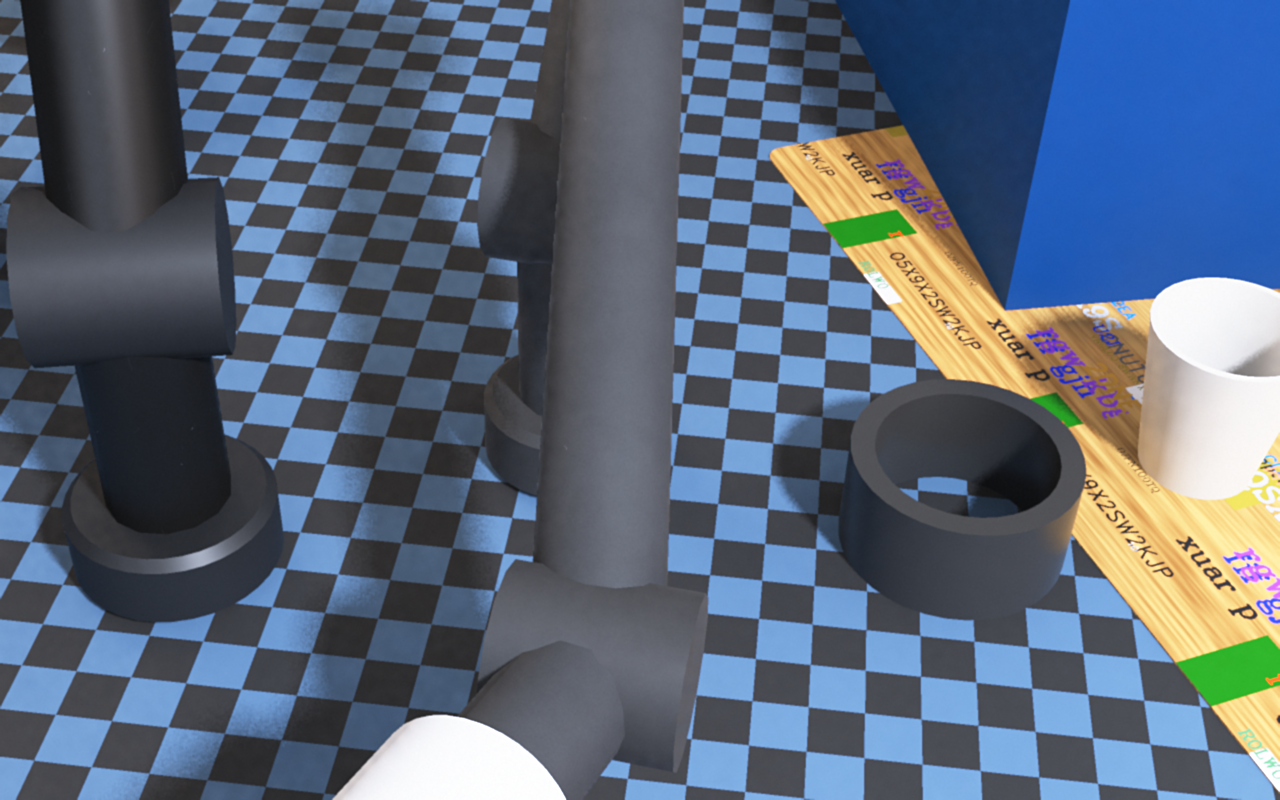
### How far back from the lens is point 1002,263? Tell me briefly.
Around 86 centimetres.

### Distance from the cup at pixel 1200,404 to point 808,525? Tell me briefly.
17 centimetres

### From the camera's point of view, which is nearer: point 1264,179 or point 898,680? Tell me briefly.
Looks like point 898,680.

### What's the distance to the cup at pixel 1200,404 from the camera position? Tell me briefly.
73 centimetres from the camera.

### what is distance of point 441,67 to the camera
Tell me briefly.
Around 103 centimetres.

